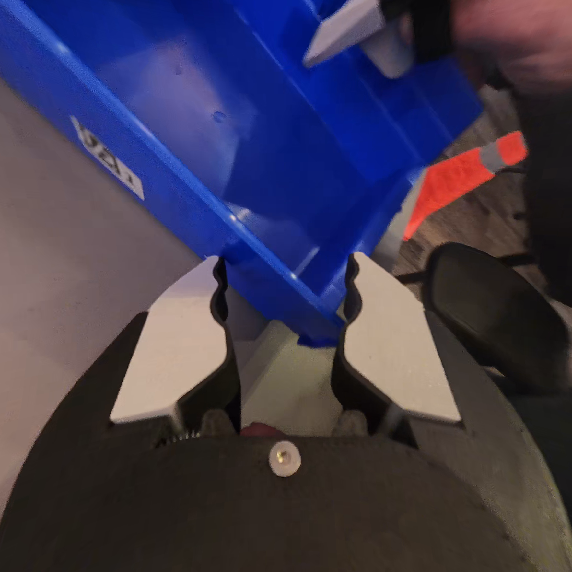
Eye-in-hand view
If I'm looking through this camera, how far away is the spot at (363, 152)?
Approximately 247 mm.
How far back from the lens is the spot at (301, 329)?
Approximately 154 mm.
Could you work out the distance between the spot at (409, 338) and the spot at (326, 309)?
Approximately 44 mm.
The spot at (326, 309) or the spot at (264, 569): which one is nearer the camera?
The spot at (264, 569).
Distance from camera to the spot at (494, 107): does it exceed 4000 mm?
No.
Is the spot at (409, 338) less than 160 mm from the camera?
Yes.
